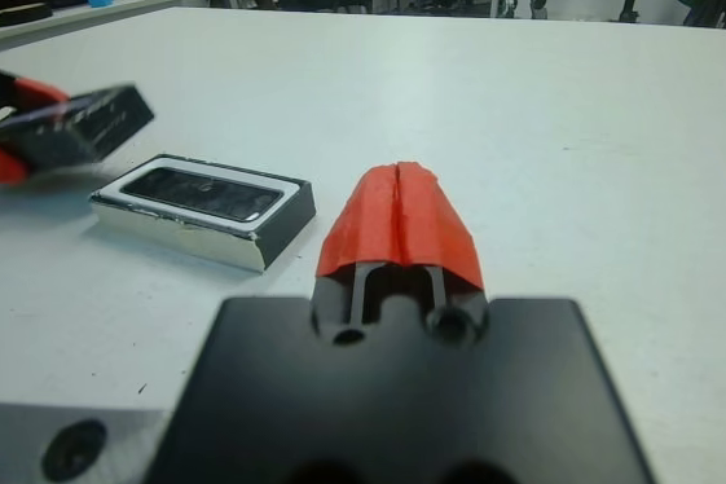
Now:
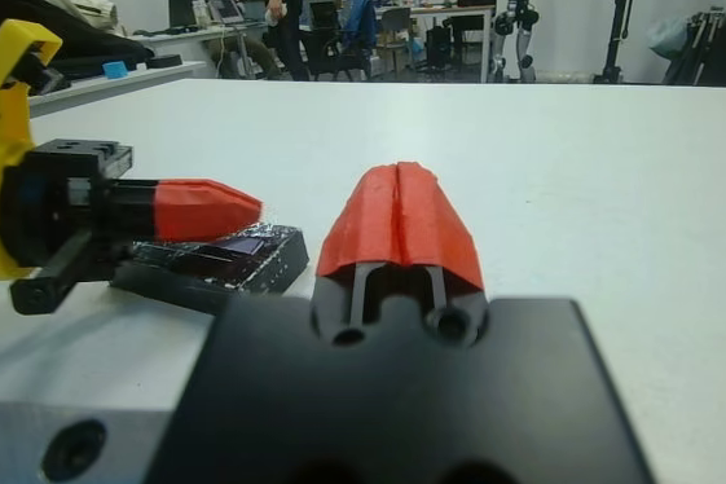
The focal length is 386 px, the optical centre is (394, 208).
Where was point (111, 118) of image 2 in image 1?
[97, 49]
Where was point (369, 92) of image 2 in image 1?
[370, 28]
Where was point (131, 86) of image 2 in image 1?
[116, 15]
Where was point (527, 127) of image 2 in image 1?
[547, 69]
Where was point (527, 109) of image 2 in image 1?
[546, 49]
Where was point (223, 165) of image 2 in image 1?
[217, 101]
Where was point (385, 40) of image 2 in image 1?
out of view
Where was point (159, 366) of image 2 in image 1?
[155, 314]
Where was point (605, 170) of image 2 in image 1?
[632, 116]
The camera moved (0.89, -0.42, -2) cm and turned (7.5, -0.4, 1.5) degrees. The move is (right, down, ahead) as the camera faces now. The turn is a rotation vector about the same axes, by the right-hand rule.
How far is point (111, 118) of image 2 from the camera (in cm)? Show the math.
Same point in image 1: (97, 49)
Lens distortion: small
Corrected for the turn = (97, 49) rotated by (-7.5, 0.4, -1.5) degrees = (110, 113)
Disparity in y = 113 - 118 = -5 px, too small to triangulate
Depth ≈ 59.1 cm
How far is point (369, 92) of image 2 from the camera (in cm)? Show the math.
Same point in image 1: (370, 28)
Lens distortion: small
Corrected for the turn = (370, 28) rotated by (-7.5, 0.4, -1.5) degrees = (370, 87)
Disparity in y = 87 - 92 = -5 px, too small to triangulate
Depth ≈ 65.6 cm
